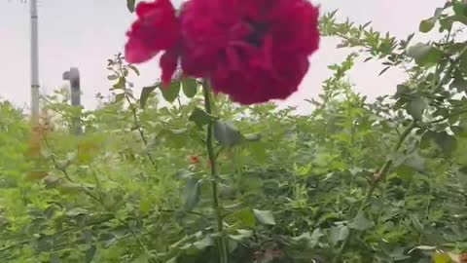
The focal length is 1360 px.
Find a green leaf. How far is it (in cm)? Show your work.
Pixel: (425, 55)
Edge pixels: (408, 51), (442, 57)
Apparent size = sqrt((442 - 408)**2 + (57 - 51)**2) = 35 px
Physical size ~ 4.5 cm
Distance = focal length * physical size / apparent size = 1360 * 4.5 / 35 = 174.9 cm
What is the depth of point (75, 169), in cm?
179.6
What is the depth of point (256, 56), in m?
1.213
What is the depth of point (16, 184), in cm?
180.2
